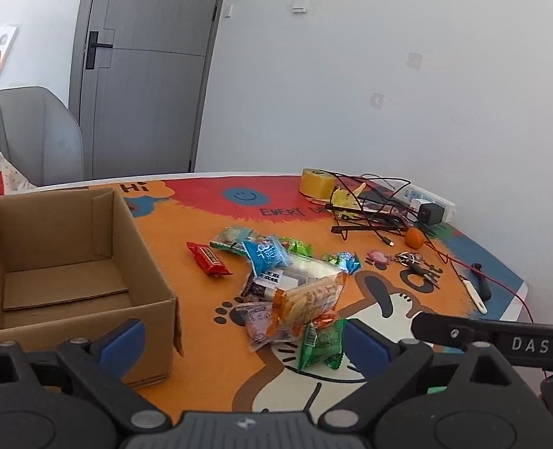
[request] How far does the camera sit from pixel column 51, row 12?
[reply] About 121.0 cm.
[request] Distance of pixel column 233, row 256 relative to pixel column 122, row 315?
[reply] About 27.5 cm.
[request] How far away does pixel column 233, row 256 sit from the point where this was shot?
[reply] About 45.9 cm.
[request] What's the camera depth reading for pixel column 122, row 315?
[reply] About 18.7 cm.
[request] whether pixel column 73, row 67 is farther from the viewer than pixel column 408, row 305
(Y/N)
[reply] Y.
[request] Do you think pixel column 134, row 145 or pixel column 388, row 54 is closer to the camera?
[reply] Pixel column 388, row 54.
